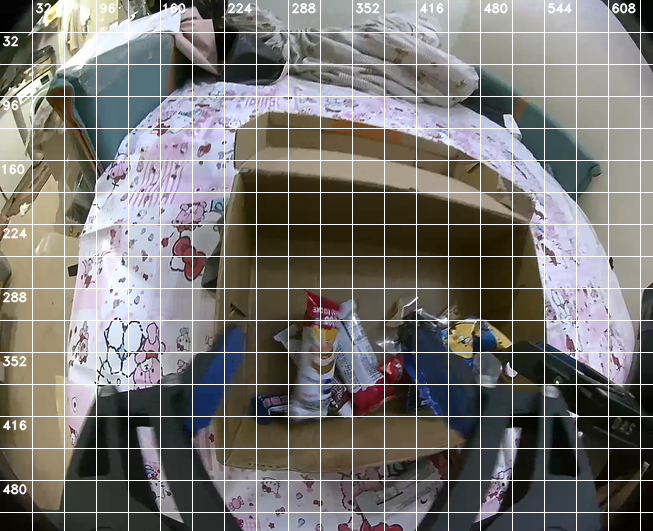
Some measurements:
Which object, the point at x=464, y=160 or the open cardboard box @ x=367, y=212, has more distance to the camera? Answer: the point at x=464, y=160
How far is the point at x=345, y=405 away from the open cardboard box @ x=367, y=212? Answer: 6.7in
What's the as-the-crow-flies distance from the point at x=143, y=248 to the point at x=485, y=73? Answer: 62.4in
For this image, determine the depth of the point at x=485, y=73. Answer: 33.9in
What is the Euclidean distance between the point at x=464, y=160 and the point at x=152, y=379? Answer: 18.9in
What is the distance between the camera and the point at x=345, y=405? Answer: 7.8in
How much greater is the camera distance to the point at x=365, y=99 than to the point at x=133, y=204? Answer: 13.5in
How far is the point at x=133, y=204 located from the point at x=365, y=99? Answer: 25.8in
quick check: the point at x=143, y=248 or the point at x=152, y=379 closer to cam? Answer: the point at x=152, y=379
